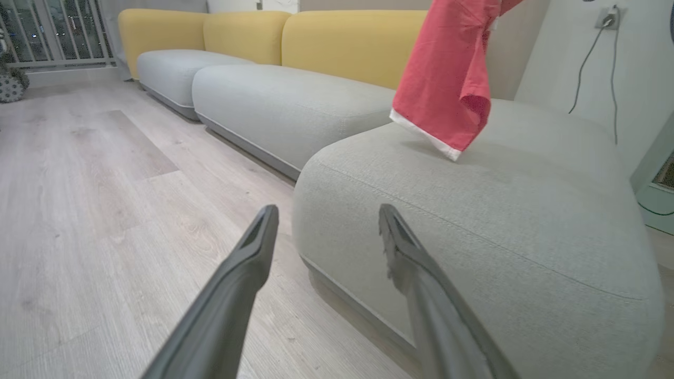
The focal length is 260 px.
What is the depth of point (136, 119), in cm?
167.7
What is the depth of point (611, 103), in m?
1.067
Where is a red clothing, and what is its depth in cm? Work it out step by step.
Pixel: (443, 99)
Edges: (410, 58), (487, 80)
Size in pixels = sqrt((487 - 410)^2 + (80 - 58)^2) = 80 px
Actual size: about 13.2 cm
Distance = focal length * actual size / size in pixels = 260 * 13.2 / 80 = 42.9 cm
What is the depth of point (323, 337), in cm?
53.9
